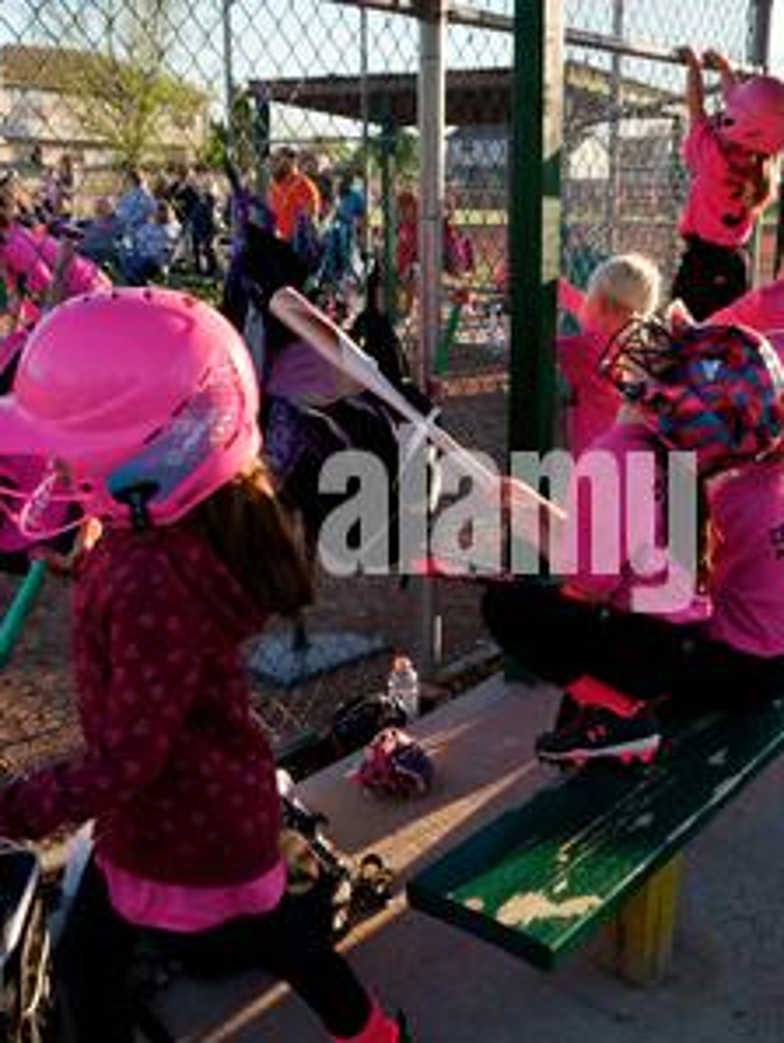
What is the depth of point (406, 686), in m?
3.936
